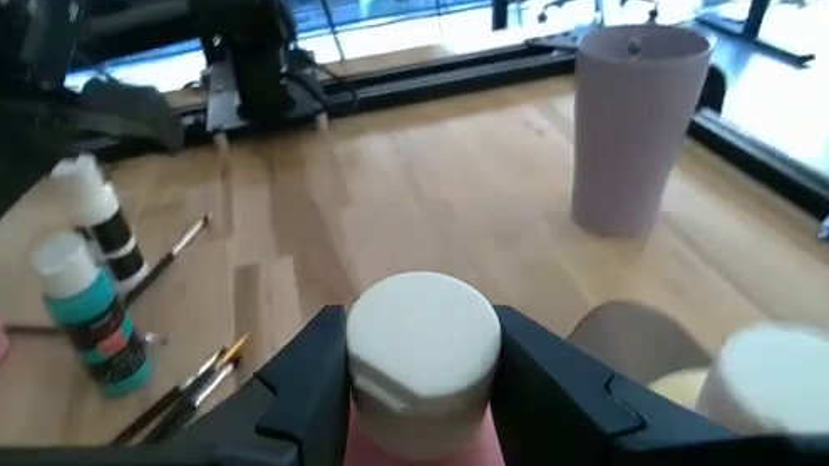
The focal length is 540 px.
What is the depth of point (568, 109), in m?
0.55
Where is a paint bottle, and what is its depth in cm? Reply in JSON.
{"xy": [82, 300], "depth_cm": 28.1}
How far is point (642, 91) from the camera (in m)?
0.32
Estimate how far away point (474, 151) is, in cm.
50.9
